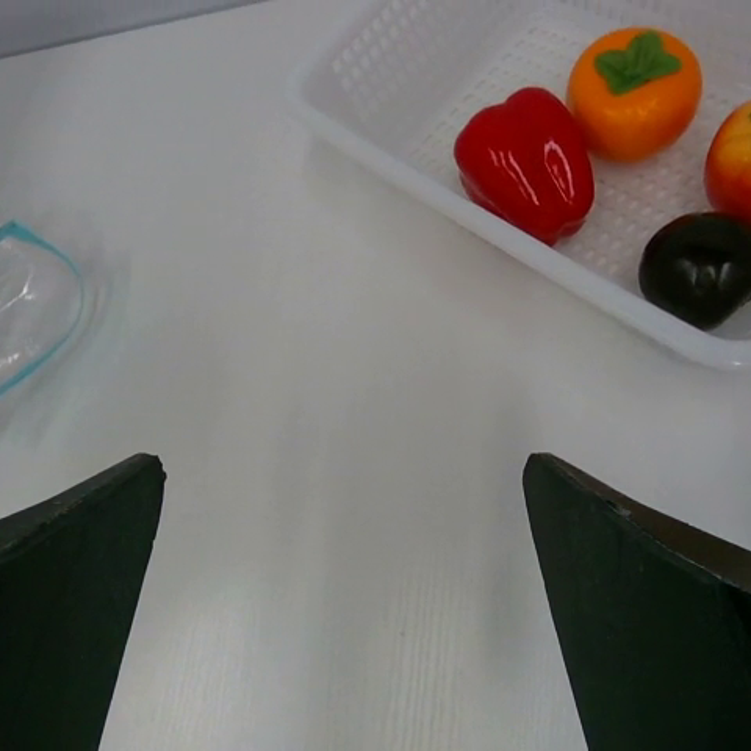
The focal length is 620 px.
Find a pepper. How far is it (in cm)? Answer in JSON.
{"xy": [521, 157], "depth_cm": 36.4}
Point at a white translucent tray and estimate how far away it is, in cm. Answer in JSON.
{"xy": [393, 86], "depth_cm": 45.7}
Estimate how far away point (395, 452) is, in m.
0.40
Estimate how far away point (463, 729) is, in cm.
32.8
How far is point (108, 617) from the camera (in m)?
0.12
